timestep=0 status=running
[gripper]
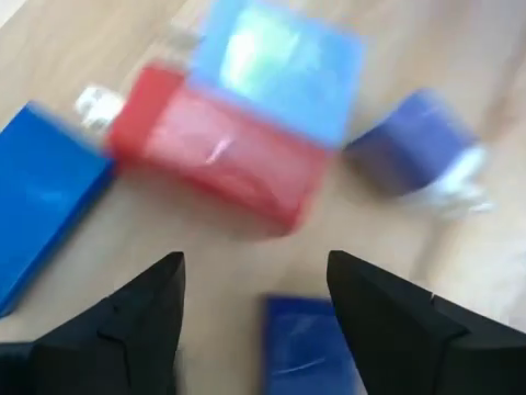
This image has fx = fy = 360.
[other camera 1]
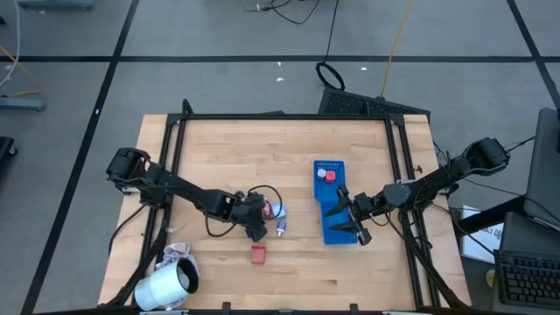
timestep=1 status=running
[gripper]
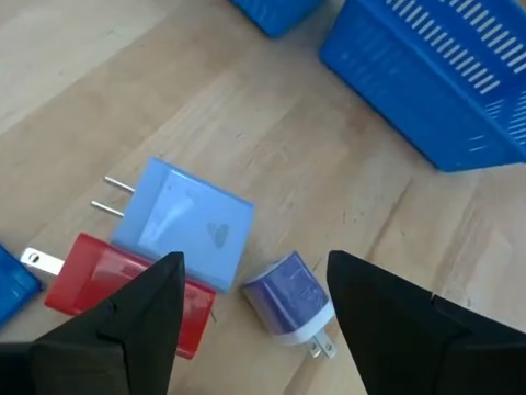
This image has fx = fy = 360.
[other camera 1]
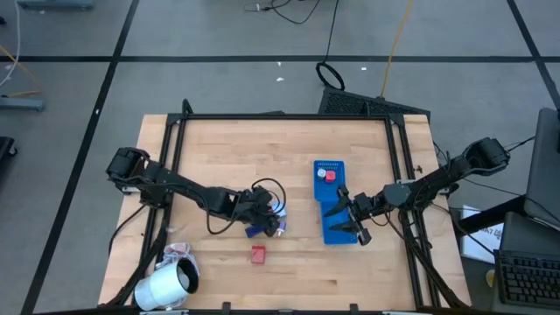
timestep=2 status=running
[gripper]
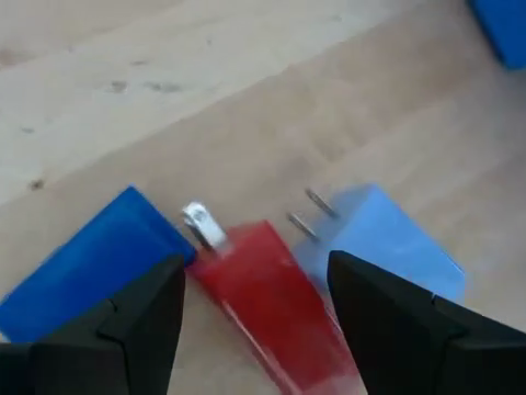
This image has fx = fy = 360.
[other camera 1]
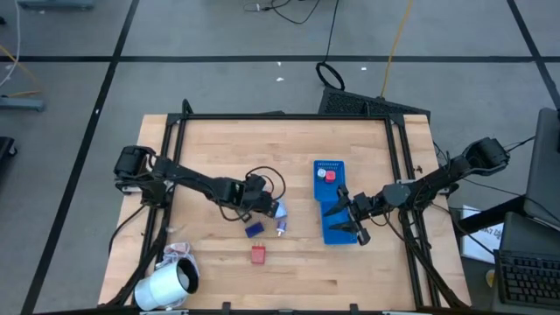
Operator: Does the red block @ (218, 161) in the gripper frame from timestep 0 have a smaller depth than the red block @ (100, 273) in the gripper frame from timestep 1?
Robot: Yes.
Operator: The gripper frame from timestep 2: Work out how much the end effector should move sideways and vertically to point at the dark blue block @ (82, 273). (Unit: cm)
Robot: 5.4 centimeters to the left; 0.4 centimeters down.
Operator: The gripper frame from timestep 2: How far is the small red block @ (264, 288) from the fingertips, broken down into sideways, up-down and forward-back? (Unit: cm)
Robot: 0.3 centimeters to the right; 0.8 centimeters down; 0.2 centimeters back.
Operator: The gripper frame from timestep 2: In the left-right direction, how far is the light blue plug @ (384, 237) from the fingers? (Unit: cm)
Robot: 4.9 centimeters to the right.
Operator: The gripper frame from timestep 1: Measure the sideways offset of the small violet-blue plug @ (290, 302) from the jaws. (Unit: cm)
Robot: 2.1 centimeters to the right.
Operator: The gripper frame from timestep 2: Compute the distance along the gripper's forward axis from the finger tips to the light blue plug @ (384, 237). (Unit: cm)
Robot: 2.1 centimeters.
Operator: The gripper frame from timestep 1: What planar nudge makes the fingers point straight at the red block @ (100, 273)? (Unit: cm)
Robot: 5.7 centimeters to the left; 1.7 centimeters down.
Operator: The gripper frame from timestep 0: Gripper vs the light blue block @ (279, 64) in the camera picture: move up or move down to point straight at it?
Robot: Up.
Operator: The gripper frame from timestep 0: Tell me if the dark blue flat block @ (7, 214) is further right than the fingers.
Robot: No.
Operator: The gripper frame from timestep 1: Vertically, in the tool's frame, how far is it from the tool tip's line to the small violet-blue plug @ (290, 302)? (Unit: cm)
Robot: 4.2 centimeters down.
